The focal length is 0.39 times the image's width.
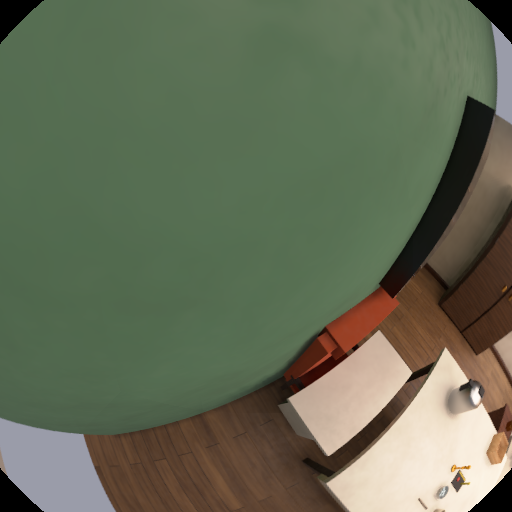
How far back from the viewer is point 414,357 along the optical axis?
1661mm

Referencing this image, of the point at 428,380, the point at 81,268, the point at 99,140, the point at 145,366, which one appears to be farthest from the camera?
the point at 428,380

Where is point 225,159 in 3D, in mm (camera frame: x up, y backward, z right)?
(67, -127, -21)

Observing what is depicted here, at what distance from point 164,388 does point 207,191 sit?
50.8cm

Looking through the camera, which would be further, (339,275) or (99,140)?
(339,275)

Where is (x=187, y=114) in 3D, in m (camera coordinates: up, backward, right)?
(0.084, -0.093, -0.041)

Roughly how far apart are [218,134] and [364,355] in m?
1.398

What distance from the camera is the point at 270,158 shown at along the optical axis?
0.468ft

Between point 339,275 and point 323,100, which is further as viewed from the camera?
point 339,275

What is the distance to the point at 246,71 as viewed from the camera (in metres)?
0.087

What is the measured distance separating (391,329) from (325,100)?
2.649m

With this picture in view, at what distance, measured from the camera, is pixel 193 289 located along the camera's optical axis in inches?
7.95

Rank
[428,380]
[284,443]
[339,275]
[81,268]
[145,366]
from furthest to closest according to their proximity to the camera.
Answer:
[284,443], [428,380], [339,275], [145,366], [81,268]

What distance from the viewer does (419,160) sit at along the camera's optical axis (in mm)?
265

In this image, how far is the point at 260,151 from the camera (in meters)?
0.135

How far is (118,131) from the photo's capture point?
3.10 inches

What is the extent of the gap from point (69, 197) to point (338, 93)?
0.217 metres

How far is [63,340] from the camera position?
0.144 m

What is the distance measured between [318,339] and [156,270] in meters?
0.719

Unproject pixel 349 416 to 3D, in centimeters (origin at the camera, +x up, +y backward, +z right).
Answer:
(-90.6, -78.7, 52.8)

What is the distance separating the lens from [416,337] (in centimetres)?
184.7

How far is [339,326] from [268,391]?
123.5 centimetres

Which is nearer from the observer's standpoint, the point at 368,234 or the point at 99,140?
the point at 99,140
